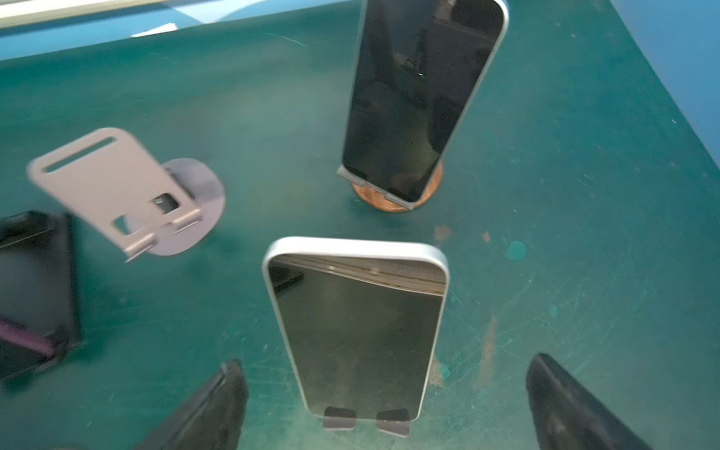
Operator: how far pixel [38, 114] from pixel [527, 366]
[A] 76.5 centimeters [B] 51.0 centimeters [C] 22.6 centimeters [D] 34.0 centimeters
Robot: [B] 51.0 centimeters
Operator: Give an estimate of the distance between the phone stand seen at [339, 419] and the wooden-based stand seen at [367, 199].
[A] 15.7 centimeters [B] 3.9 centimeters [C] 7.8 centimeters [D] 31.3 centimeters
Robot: [A] 15.7 centimeters
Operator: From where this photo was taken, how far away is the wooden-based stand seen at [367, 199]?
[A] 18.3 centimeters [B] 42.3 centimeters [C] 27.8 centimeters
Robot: [C] 27.8 centimeters
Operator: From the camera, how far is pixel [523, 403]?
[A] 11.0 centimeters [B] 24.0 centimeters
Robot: [B] 24.0 centimeters
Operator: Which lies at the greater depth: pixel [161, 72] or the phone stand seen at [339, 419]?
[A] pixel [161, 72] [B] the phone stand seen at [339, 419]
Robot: [A] pixel [161, 72]
